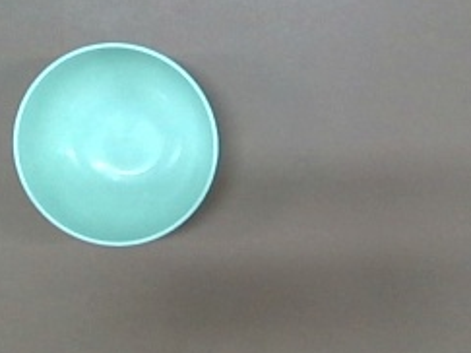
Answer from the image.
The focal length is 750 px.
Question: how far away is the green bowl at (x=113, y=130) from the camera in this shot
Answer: about 53.8 centimeters

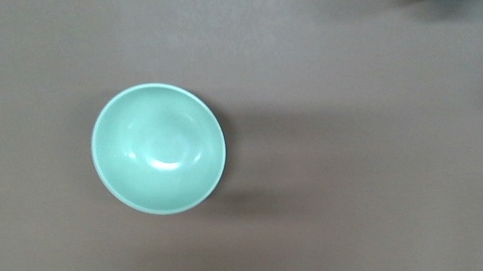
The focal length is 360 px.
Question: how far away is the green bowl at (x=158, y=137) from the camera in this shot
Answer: about 40.5 centimeters

